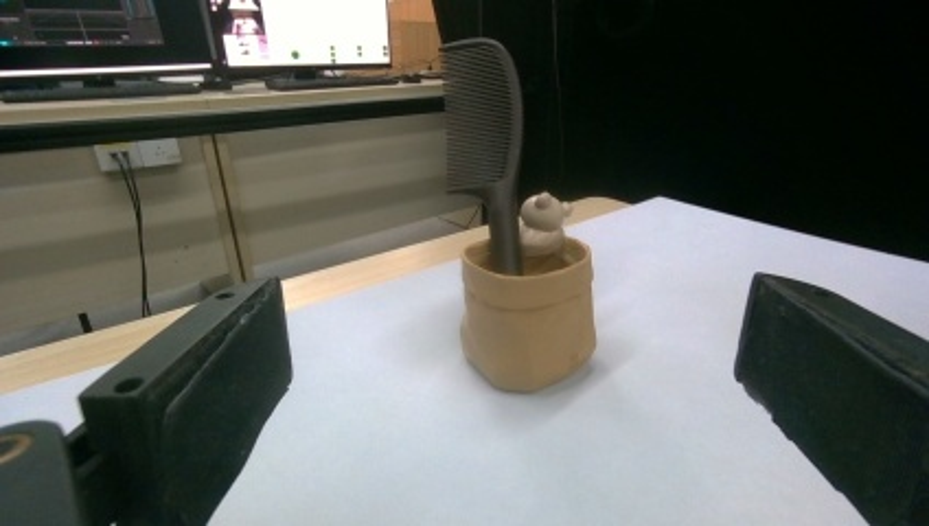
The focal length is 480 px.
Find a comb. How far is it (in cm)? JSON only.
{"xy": [485, 132], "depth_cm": 29.4}
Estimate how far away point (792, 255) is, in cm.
46.6
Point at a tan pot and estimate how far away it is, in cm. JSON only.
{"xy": [529, 318], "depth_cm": 25.5}
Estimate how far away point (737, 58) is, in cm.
86.8
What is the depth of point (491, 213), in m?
0.289
